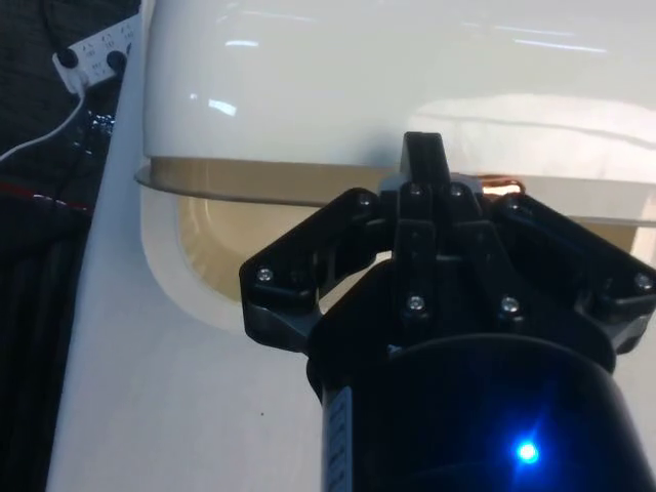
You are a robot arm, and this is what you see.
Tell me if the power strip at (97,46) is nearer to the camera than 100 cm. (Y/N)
N

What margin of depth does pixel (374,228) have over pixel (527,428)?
7.5 cm

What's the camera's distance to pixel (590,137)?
27.4 cm

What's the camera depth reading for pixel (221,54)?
26.3 cm

